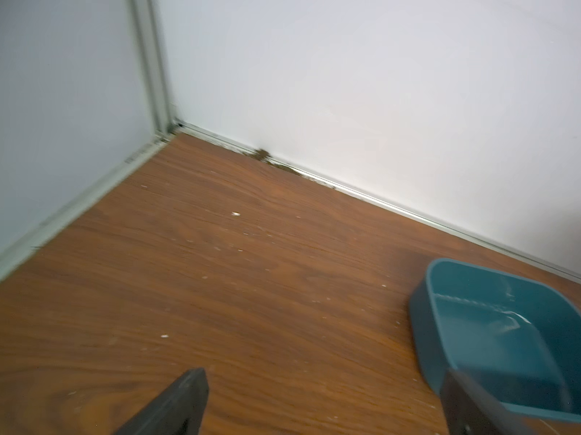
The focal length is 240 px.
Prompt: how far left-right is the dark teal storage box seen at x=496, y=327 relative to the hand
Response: 10.4 in right

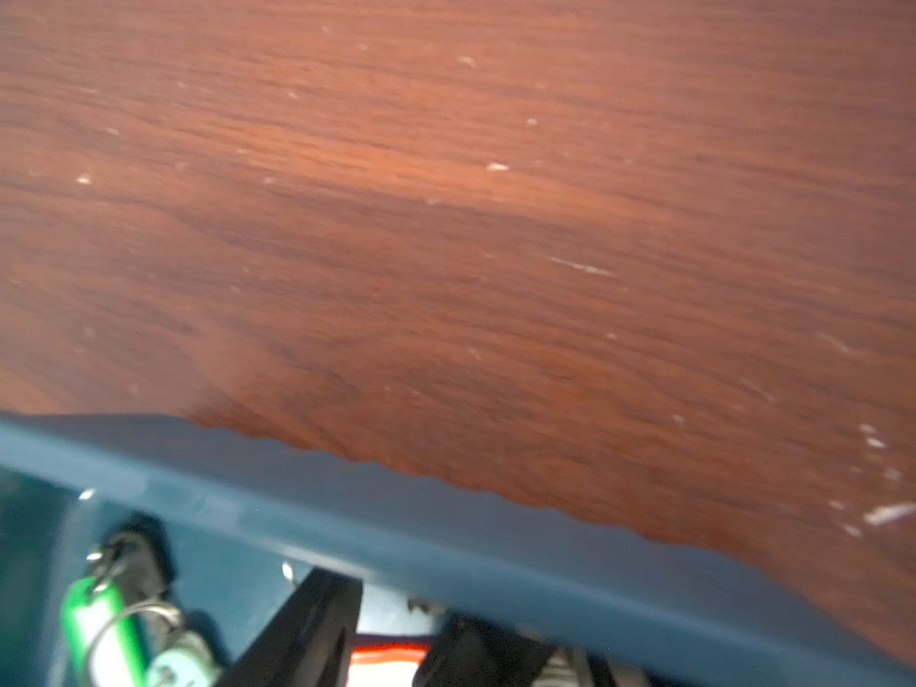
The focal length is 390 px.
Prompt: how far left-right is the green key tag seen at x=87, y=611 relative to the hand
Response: 4.3 in left

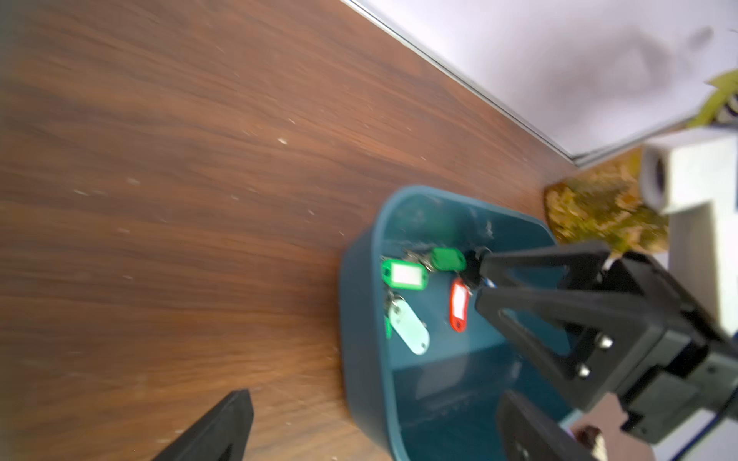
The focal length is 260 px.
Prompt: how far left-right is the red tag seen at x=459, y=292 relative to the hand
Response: 3.5 in right

